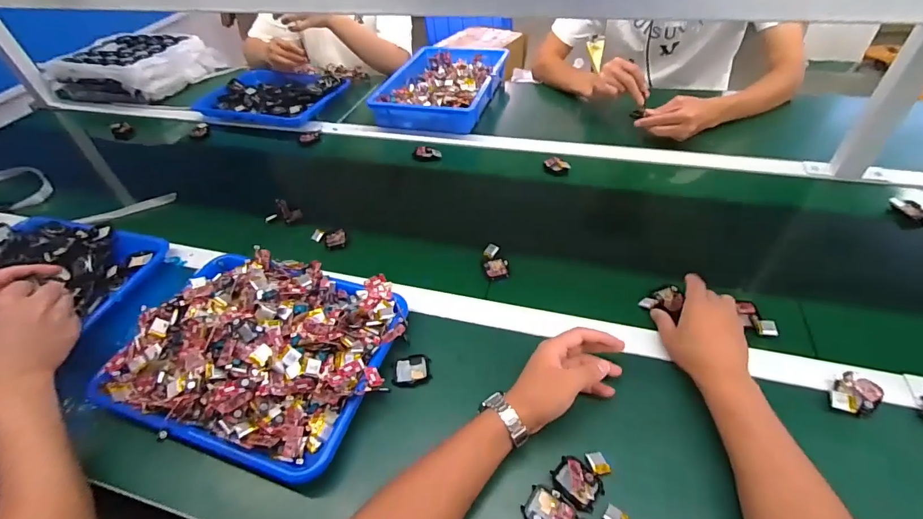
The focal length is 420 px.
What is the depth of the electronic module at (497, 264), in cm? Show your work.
Endpoints: (492, 242), (492, 280)
True size ≈ 5.8 cm
Size in the image = 280 - 242 = 38 px
Depth = focal length · true size / size in the image = 420 · 5.8 / 38 = 64.1 cm
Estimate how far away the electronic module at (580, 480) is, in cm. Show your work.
Endpoints: (551, 471), (592, 510)
True size ≈ 5.8 cm
Size in the image = √((592 - 551)² + (510 - 471)²) = 57 px
Depth = focal length · true size / size in the image = 420 · 5.8 / 57 = 42.7 cm
